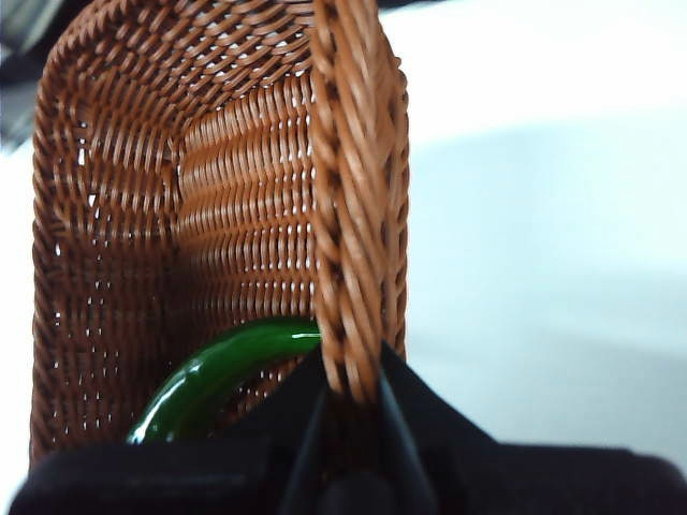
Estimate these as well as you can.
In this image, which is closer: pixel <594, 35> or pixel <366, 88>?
pixel <366, 88>
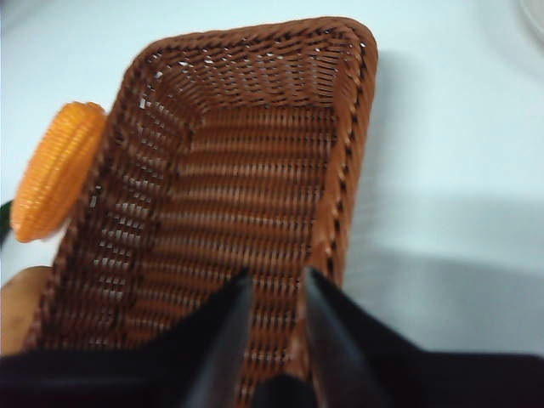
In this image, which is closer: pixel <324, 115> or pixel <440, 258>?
pixel <440, 258>
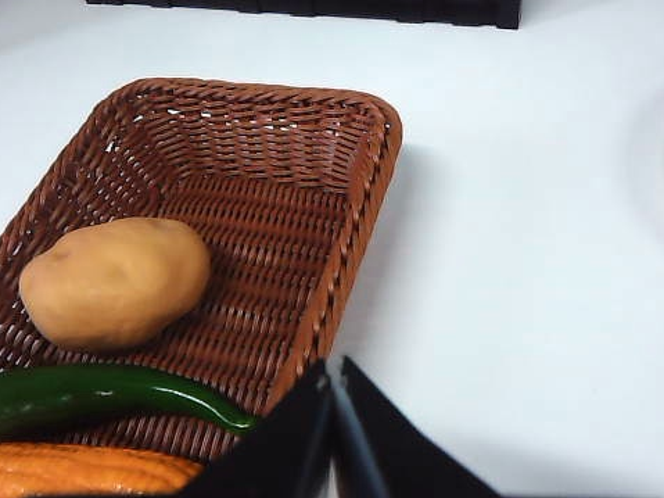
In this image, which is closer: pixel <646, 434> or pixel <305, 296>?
pixel <646, 434>
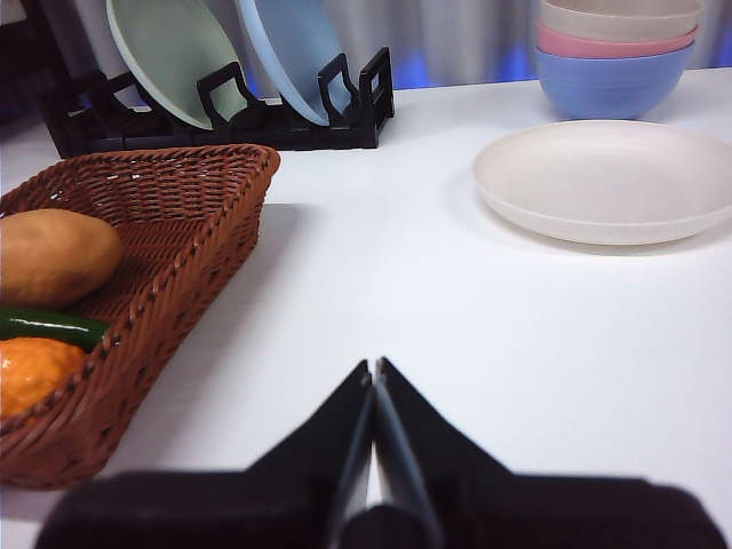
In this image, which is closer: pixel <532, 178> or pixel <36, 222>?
pixel <36, 222>
